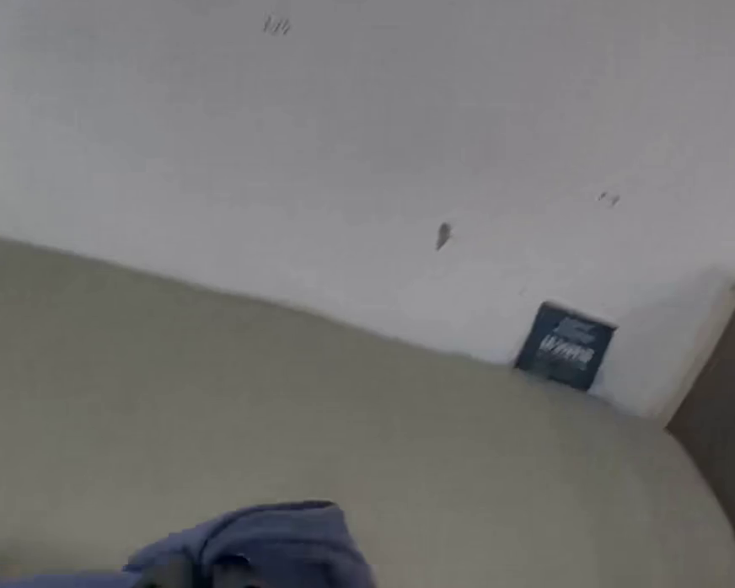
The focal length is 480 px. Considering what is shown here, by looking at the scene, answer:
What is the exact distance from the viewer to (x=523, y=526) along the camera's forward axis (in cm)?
53.0

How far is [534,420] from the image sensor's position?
75.4 cm

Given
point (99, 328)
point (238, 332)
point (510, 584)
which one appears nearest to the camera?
point (510, 584)

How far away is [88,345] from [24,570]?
36.8cm

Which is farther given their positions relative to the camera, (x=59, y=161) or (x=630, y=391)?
(x=630, y=391)

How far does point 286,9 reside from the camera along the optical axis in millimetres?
691

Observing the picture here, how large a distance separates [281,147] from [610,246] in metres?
0.612

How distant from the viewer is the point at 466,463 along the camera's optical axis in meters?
0.608

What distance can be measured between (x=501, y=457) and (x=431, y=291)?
34.1 centimetres

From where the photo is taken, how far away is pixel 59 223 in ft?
2.757

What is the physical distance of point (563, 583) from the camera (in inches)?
18.15

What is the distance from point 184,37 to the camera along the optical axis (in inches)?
27.74

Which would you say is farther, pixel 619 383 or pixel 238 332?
pixel 619 383

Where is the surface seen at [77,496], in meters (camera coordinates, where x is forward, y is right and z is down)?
(0.372, -0.271, 0.197)

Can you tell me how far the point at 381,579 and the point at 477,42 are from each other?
749 millimetres

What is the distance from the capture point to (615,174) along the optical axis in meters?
0.787

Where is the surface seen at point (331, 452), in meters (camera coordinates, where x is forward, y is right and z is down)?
(0.553, -0.037, 0.188)

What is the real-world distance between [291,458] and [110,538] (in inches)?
8.92

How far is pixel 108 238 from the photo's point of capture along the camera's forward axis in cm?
85.4

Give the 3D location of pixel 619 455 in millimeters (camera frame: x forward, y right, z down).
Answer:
(725, 441, 244)

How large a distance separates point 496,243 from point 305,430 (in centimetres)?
48.4

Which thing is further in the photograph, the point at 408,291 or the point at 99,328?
the point at 408,291

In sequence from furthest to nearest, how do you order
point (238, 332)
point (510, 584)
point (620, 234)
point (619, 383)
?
point (619, 383), point (620, 234), point (238, 332), point (510, 584)
